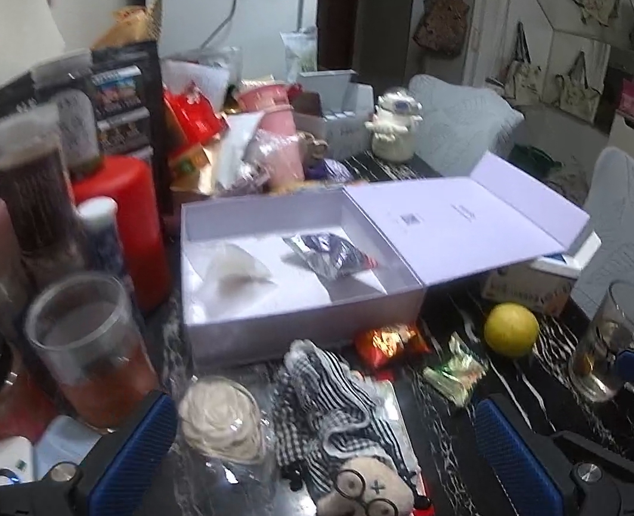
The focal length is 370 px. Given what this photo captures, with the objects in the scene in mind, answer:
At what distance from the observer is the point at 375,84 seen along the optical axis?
340.5 cm

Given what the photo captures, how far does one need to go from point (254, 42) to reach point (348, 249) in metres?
0.87

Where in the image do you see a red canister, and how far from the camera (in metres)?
(122,231), 0.301 metres

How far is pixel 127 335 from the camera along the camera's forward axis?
22.6 centimetres

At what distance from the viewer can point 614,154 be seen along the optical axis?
1.794ft

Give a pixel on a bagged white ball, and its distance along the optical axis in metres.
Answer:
(220, 419), 0.255 metres

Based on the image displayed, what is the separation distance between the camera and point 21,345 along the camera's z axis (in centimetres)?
21.8

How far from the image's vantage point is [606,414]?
275 mm

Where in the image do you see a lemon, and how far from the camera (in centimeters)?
(511, 329), 31.7 centimeters

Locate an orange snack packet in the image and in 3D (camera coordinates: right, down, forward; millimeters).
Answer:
(390,341), at (66, 75, 318)

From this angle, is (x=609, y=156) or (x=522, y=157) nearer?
(x=609, y=156)

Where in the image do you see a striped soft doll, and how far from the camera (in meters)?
[343,434], 0.213 meters

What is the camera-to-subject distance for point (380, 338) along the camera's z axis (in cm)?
32.0

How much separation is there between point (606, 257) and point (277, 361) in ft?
2.17

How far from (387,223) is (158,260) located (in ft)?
0.86

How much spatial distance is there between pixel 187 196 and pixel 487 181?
1.466ft

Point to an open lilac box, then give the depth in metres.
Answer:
(301, 326), 0.317 metres

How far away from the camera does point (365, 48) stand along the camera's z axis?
134.29 inches

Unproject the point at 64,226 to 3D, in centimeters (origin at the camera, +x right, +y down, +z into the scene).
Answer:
(-19.2, -2.8, 23.0)

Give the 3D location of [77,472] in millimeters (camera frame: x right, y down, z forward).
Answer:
(-57, 48, 61)

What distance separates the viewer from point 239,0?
2.822ft

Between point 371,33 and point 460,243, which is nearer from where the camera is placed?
point 460,243

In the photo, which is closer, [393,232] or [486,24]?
[393,232]
